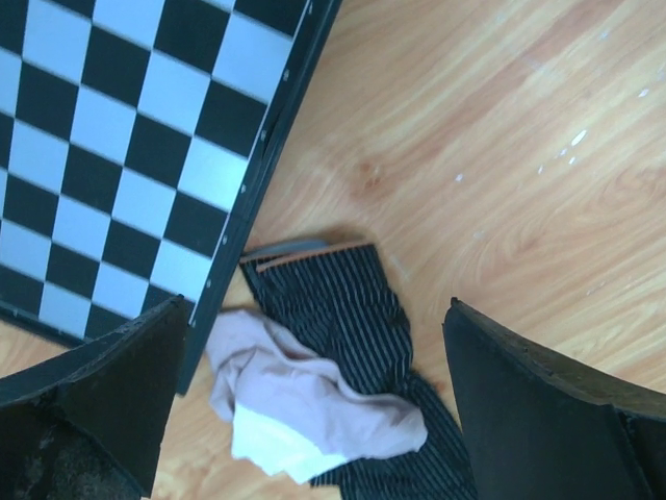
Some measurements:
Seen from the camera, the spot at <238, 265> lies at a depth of 31.9 cm.
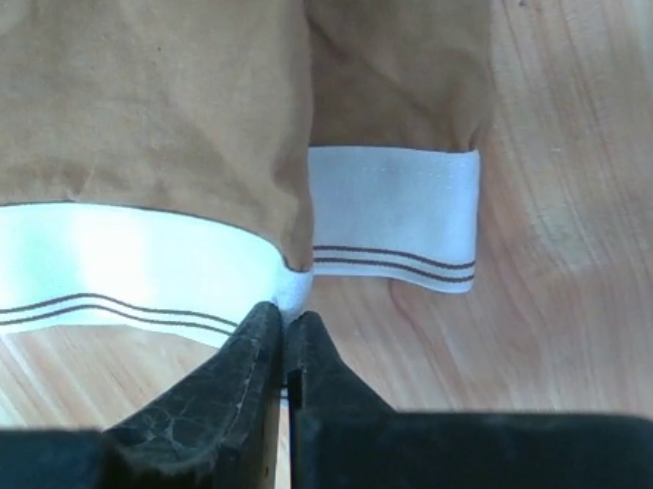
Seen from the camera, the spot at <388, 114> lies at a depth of 14.7 cm.
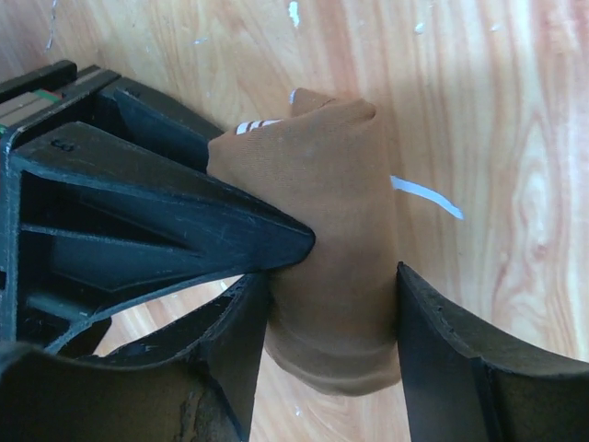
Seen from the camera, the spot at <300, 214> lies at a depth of 12.1 cm.
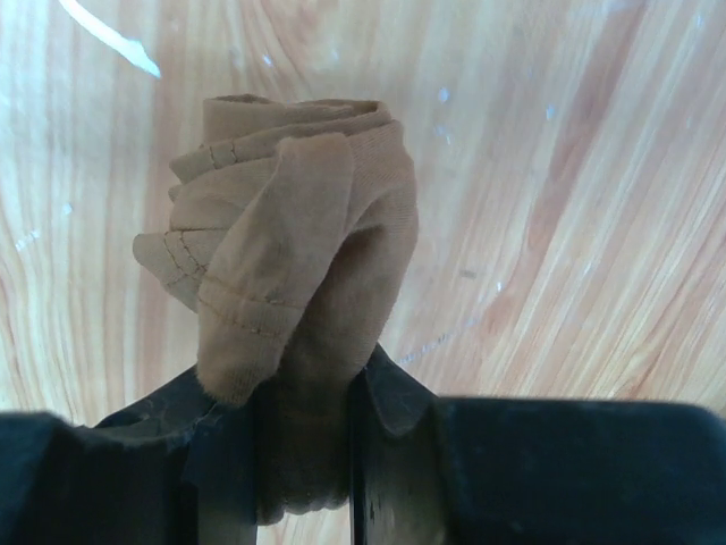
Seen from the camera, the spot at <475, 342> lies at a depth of 21.4 cm.
